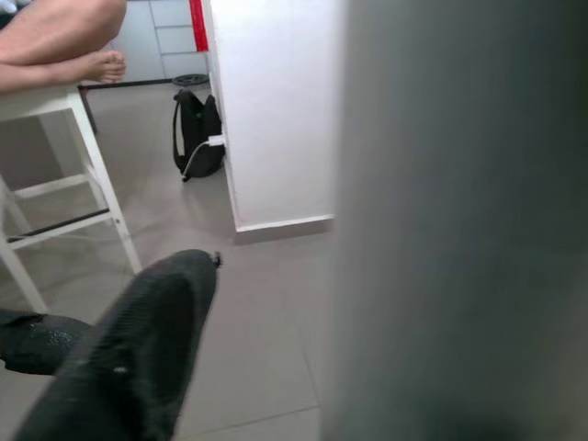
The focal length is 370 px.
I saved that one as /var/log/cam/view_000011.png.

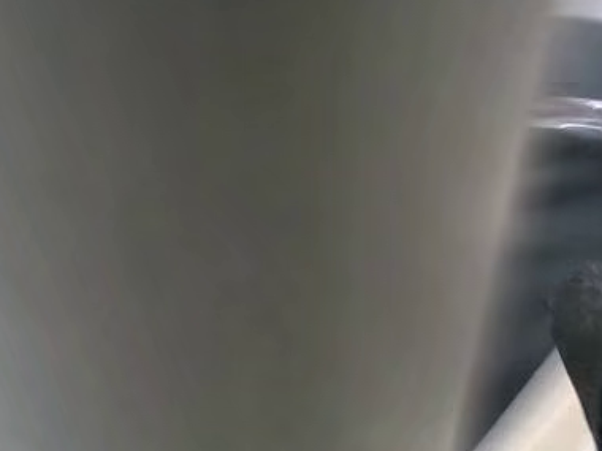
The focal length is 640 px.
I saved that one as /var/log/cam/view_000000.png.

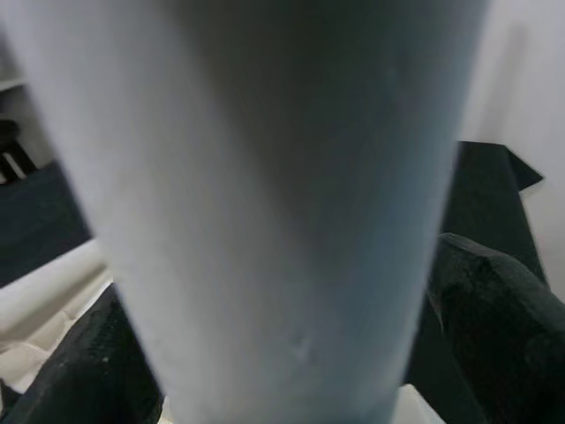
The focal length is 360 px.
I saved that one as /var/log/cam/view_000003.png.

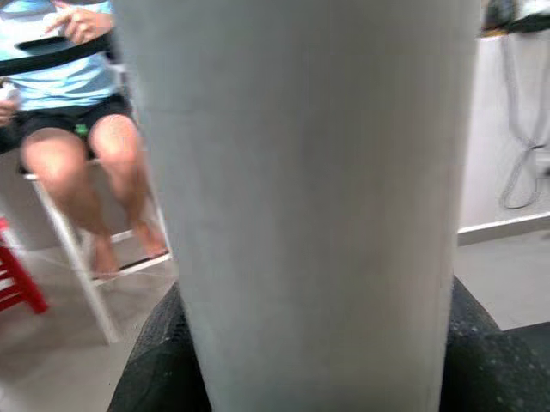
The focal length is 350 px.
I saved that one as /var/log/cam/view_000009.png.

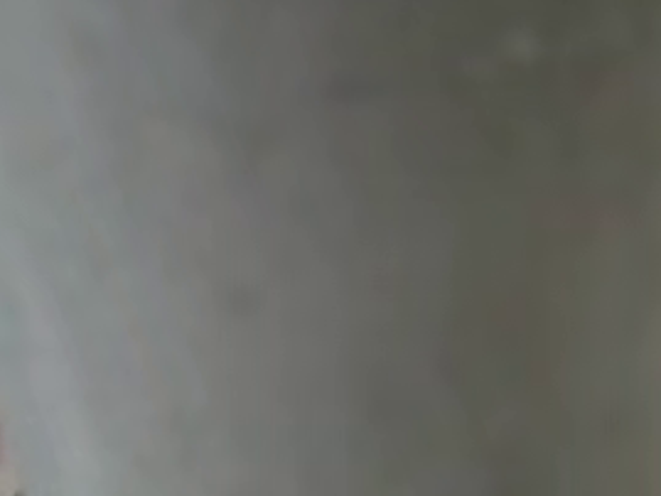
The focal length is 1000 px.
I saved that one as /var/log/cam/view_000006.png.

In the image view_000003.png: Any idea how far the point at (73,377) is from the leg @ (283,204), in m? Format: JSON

{"result_m": 0.043}

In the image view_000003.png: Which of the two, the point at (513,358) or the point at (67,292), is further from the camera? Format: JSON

{"result": "point at (67,292)"}

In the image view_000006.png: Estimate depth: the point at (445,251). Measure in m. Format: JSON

{"result_m": 0.059}

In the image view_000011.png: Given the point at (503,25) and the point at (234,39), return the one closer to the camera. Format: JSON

{"result": "point at (503,25)"}

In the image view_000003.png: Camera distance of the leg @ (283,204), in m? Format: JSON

{"result_m": 0.055}

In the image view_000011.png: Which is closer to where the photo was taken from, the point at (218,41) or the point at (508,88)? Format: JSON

{"result": "point at (508,88)"}

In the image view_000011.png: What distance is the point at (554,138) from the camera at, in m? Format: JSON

{"result_m": 0.089}

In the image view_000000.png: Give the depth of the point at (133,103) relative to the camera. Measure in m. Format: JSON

{"result_m": 0.061}

